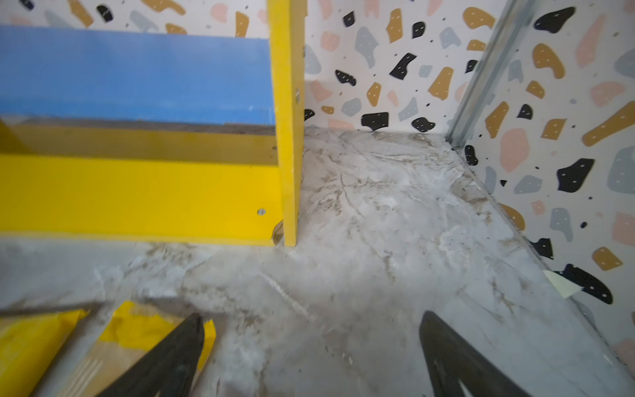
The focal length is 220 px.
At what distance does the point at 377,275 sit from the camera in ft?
0.73

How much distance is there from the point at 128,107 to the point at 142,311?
0.459 feet

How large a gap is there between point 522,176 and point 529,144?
0.144 ft

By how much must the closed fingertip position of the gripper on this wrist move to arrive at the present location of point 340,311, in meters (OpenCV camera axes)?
(0.026, 0.045, 0.103)

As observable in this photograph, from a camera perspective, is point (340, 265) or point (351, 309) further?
point (340, 265)

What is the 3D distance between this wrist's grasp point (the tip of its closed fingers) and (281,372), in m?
0.10

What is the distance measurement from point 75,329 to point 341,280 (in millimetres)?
225

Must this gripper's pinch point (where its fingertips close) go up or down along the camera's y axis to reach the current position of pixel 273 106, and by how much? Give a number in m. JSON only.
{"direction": "up", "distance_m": 0.107}

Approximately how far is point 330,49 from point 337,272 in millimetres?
343

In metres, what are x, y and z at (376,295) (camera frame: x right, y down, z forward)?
(0.060, 0.087, 0.208)

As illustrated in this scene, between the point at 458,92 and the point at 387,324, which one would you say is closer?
the point at 387,324

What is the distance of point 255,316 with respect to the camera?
19.2 centimetres

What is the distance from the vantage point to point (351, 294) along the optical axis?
20.8 centimetres

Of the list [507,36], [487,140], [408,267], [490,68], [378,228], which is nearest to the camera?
[408,267]

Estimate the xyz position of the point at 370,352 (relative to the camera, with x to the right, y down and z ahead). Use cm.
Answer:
(4.6, 11.6, 17.7)

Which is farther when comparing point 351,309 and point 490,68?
point 490,68

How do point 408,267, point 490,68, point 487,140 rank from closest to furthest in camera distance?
point 408,267
point 490,68
point 487,140

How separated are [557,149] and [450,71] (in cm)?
19.9

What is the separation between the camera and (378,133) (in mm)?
422

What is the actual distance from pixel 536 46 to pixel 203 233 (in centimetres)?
50.5

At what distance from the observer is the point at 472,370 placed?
0.07m

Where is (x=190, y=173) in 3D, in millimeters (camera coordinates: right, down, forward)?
(-164, -29, 300)

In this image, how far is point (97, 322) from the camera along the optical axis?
185 millimetres

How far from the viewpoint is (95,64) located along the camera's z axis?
7.58 inches

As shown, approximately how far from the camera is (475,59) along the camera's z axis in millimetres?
382

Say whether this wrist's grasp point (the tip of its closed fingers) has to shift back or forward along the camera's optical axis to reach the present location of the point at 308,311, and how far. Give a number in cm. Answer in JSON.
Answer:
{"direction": "forward", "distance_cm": 10.3}

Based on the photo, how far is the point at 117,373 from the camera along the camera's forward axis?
139 millimetres
